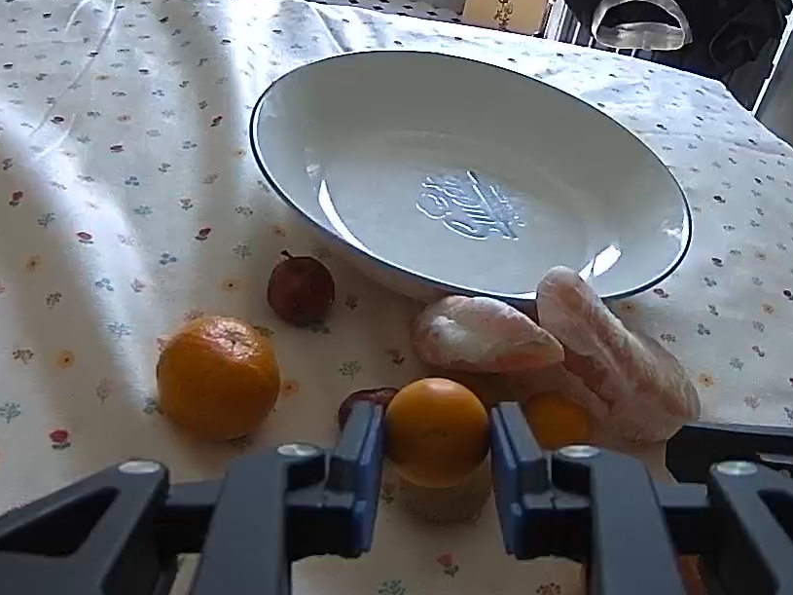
The dark fruit at 300,294 has a depth from the camera of 26.4 centimetres.
The true width of the dark fruit at 300,294 is 2.6 centimetres.
The physical width of the small orange at 218,378 comes out to 3.8 centimetres.
Seen from the camera, of the small orange at 218,378 and the white plate at 461,175 the further one is the white plate.
